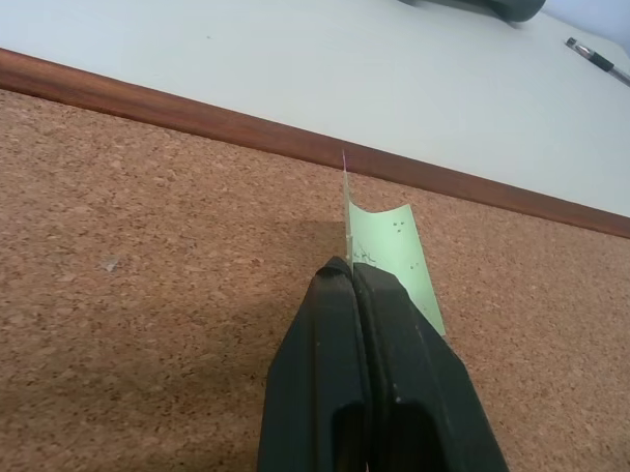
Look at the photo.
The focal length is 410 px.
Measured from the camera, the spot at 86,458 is 9.2 cm away.
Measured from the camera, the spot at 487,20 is 44.3 cm away.
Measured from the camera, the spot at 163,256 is 12.7 cm away.
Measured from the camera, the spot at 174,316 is 11.8 cm away.
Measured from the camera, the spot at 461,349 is 15.1 cm away.
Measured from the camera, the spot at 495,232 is 20.3 cm away.
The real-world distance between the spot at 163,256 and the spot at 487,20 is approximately 46.4 cm.
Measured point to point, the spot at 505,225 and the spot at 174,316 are 17.0 cm apart.
